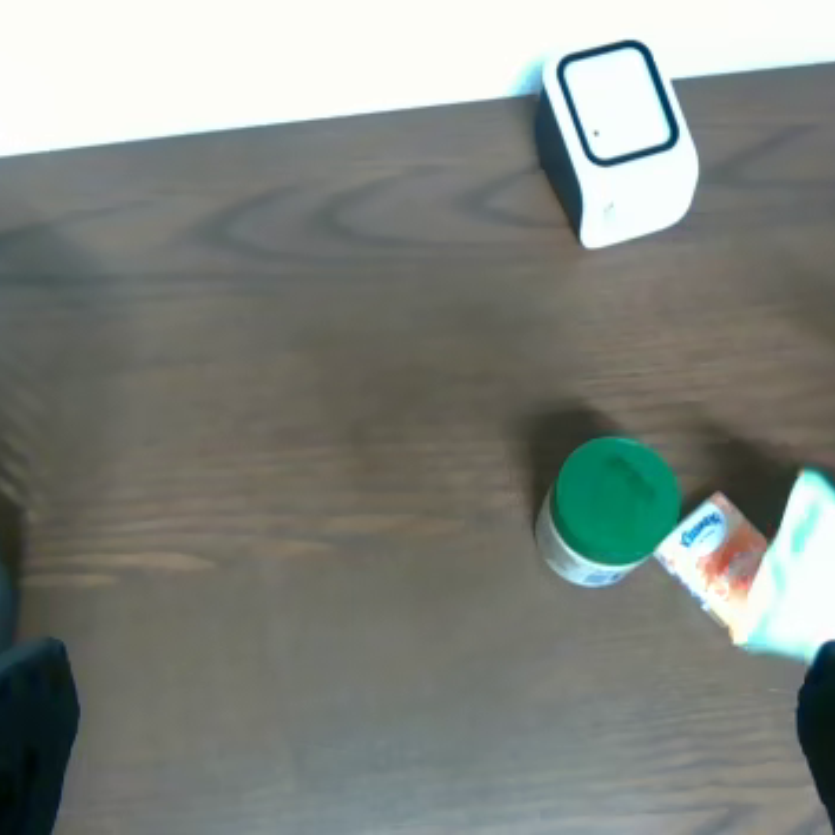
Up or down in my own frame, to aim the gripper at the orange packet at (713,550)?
down
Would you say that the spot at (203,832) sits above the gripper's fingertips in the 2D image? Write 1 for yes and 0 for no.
0
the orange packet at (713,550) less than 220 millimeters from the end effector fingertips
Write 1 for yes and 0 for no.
0
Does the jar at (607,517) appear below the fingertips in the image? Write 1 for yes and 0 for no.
0
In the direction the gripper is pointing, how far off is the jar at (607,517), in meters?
~0.269 meters
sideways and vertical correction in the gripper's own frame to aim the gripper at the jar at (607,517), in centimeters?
right: 9.2 centimeters / down: 15.7 centimeters
